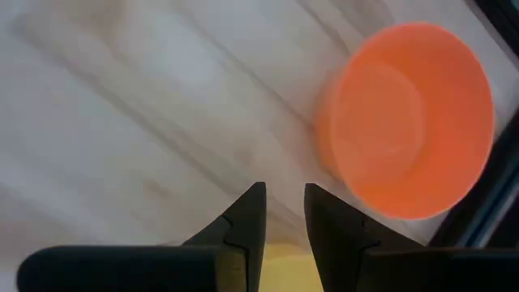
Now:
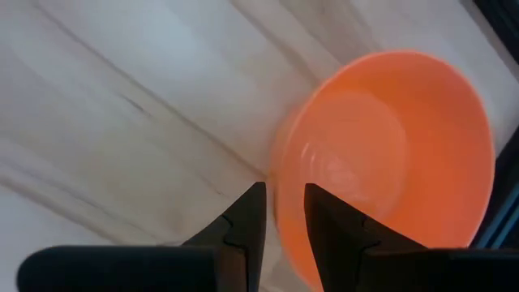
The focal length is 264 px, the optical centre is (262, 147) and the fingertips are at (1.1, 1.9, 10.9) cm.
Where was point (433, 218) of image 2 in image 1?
[444, 173]
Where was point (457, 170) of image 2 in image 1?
[464, 133]
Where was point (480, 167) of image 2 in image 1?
[482, 129]
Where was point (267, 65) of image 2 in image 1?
[313, 39]
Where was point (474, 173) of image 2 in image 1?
[477, 135]
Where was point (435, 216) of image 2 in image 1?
[446, 171]
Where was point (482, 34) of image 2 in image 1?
[485, 29]
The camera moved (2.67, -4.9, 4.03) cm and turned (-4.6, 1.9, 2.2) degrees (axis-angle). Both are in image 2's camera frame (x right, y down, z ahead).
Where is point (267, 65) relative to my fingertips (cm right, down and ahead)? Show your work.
Match in image 1: (313, 39)
Lens distortion: small
Corrected for the turn = (313, 39) rotated by (4.6, -1.9, -2.2) degrees = (301, 12)
Disparity in y = 12 - 65 = -53 px
Pixels from centre = 12 - 147 = -135 px
Depth = (focal length * move down - pixels from centre * move ahead) / disparity = (264 * (-4.9) - (-135) * 4.03) / (-53) = (-1293.6 - (-544.05)) / (-53) = -749.55 / (-53) = 14.1 cm
Right of the camera = (x - centre x) * depth / focal length = (267 - 262) * 14.1 / 264 = 0.3 cm
Down from the camera = (y - centre y) * depth / focal length = (65 - 147) * 14.1 / 264 = -4.4 cm
Offset = (right, down, depth) - fingertips = (0.3, -4.4, 14.1) - (1.1, 1.9, 10.9) = (-0.8, -6.3, 3.2) cm
Would closing now pinch that exact spot? no
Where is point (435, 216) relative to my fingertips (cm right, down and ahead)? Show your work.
Match in image 1: (446, 171)
Lens distortion: small
Corrected for the turn = (446, 171) rotated by (4.6, -1.9, -2.2) degrees = (433, 143)
Disparity in y = 143 - 216 = -73 px
Pixels from centre = 143 - 147 = -4 px
Depth = (focal length * move down - pixels from centre * move ahead) / disparity = (264 * (-4.9) - (-4) * 4.03) / (-73) = (-1293.6 - (-16.12)) / (-73) = -1277.48 / (-73) = 17.5 cm
Right of the camera = (x - centre x) * depth / focal length = (435 - 262) * 17.5 / 264 = 11.5 cm
Down from the camera = (y - centre y) * depth / focal length = (216 - 147) * 17.5 / 264 = 4.6 cm
Offset = (right, down, depth) - fingertips = (11.5, 4.6, 17.5) - (1.1, 1.9, 10.9) = (10.4, 2.7, 6.6) cm
Would closing now pinch that exact spot? no
